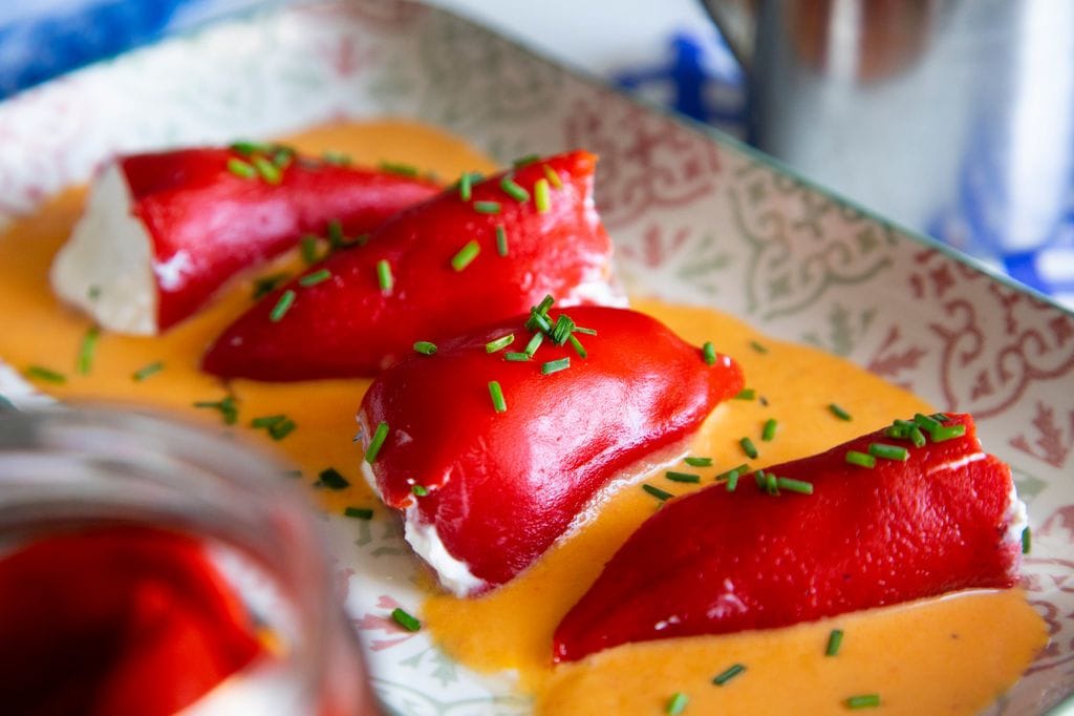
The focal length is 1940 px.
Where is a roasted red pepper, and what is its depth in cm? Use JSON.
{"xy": [808, 544], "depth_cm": 30.7}
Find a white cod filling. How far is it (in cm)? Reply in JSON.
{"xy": [109, 261], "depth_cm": 37.7}
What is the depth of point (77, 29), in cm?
47.1
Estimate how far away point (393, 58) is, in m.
0.452
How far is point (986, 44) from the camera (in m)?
0.386
